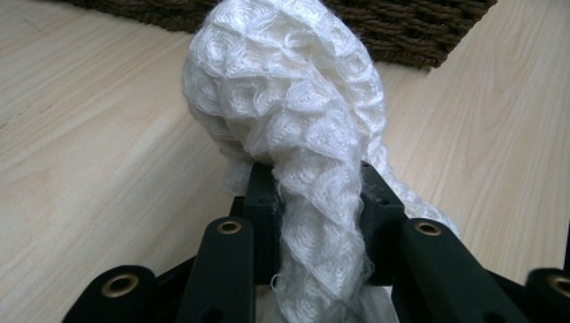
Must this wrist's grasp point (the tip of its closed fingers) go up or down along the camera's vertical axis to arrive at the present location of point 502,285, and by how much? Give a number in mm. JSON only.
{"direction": "down", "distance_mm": 19}

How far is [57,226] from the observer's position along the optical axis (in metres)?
0.13

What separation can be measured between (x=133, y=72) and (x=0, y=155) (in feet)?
0.24

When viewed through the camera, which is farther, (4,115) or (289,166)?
(4,115)

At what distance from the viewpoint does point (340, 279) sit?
68 mm

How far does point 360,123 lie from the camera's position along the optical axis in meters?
0.09

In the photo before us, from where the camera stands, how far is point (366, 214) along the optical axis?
0.08 m

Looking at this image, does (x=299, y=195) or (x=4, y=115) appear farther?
(x=4, y=115)

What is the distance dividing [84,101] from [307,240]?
148 mm

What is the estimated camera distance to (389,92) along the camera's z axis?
198 millimetres

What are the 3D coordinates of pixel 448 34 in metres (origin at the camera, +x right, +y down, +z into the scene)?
(0.105, -0.082, 0.186)

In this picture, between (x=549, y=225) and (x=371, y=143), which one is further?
(x=549, y=225)

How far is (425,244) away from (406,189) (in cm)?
4.1

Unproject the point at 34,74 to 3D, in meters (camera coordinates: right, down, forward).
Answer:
(-0.134, -0.046, 0.155)

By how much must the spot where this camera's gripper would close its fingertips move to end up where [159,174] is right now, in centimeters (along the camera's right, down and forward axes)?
(-7.3, -0.1, 3.2)

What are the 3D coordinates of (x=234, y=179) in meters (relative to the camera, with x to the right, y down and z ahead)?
(-0.018, 0.006, 0.101)

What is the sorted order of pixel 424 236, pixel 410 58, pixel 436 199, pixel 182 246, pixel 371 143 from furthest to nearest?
1. pixel 410 58
2. pixel 436 199
3. pixel 182 246
4. pixel 371 143
5. pixel 424 236

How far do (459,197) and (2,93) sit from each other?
255 millimetres

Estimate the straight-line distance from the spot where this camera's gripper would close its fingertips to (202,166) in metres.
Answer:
0.07

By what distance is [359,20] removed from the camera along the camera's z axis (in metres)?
0.18

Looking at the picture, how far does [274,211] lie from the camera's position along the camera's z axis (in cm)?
7.5

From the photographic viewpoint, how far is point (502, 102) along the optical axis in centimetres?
21.5

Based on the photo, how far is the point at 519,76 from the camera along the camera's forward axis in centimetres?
23.3

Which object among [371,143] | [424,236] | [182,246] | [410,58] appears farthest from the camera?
[410,58]

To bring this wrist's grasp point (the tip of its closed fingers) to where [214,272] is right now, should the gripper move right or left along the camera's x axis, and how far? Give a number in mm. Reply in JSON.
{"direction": "left", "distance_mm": 23}

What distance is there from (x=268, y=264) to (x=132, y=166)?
0.335 feet

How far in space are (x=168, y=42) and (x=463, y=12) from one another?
0.18 meters
